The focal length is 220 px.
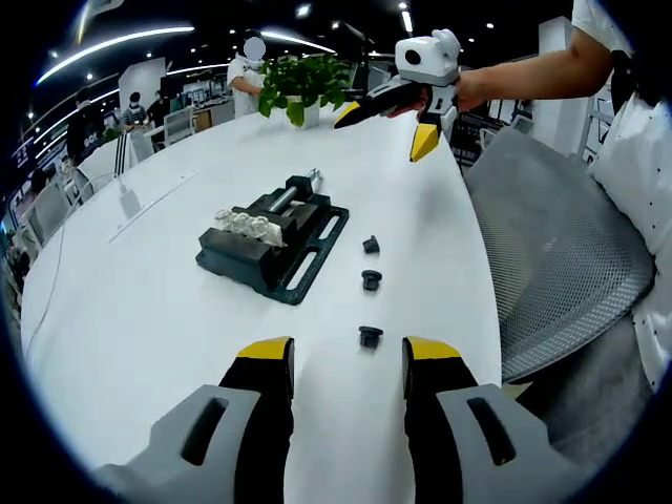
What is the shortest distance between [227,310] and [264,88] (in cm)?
76.1

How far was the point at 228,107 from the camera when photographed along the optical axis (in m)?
3.849

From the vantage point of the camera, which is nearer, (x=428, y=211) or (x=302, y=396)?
(x=302, y=396)

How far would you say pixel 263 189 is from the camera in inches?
13.52

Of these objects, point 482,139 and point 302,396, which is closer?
point 302,396

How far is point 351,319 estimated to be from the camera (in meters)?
0.175

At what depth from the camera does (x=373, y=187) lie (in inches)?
13.94

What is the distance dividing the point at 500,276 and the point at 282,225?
253 mm

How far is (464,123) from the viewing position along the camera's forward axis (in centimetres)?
215.3

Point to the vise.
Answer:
[274, 247]

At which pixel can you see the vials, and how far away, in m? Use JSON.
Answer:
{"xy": [244, 223], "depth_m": 0.186}

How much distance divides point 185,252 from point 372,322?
0.232 metres

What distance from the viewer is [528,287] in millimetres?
178

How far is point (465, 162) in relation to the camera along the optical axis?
97.58 inches

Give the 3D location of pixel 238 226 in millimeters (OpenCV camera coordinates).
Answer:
(-96, -17, 185)

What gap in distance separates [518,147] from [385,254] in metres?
0.320

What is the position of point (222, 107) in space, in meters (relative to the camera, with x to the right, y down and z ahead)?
(-2.747, -3.093, 3.729)

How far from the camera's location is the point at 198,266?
0.686ft

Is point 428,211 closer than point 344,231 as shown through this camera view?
No
